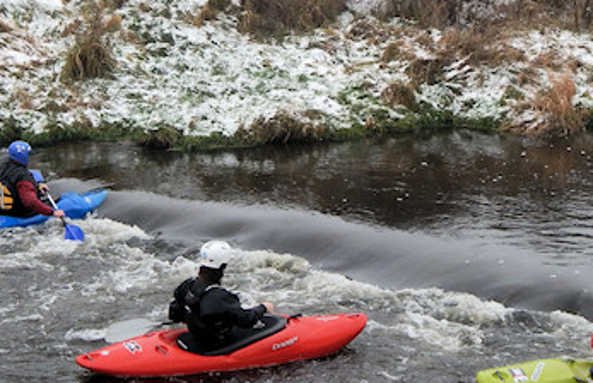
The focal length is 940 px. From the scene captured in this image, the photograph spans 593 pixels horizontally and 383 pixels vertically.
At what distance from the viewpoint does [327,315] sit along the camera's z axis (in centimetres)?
990

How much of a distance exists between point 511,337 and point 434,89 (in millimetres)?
9979

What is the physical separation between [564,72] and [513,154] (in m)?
3.22

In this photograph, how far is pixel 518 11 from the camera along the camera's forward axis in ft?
70.6

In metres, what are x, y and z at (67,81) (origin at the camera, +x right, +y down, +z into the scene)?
(-4.60, -2.21, 18.85)

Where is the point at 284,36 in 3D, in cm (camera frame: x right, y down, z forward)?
(-27, -342, 2082)

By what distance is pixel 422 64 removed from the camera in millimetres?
19181

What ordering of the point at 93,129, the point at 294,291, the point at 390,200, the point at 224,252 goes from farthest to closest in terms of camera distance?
the point at 93,129
the point at 390,200
the point at 294,291
the point at 224,252

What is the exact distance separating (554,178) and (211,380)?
25.7 feet

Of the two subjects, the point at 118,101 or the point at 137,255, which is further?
the point at 118,101

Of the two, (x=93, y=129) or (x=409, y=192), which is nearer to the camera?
(x=409, y=192)

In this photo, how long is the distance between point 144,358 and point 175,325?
100 cm

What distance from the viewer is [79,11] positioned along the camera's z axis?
68.3 ft

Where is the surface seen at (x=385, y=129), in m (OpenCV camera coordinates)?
(1.70, -1.20, 18.13)

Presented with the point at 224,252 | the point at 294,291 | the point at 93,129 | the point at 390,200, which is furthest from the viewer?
the point at 93,129

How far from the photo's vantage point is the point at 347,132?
58.7 ft

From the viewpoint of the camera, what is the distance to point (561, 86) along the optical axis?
1808 cm

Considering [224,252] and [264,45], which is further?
[264,45]

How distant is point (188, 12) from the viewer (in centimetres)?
2114

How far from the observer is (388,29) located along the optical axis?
20.9 metres

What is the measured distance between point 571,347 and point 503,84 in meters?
10.2

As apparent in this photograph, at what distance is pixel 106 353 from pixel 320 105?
10.2m

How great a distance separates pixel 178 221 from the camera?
1358 centimetres
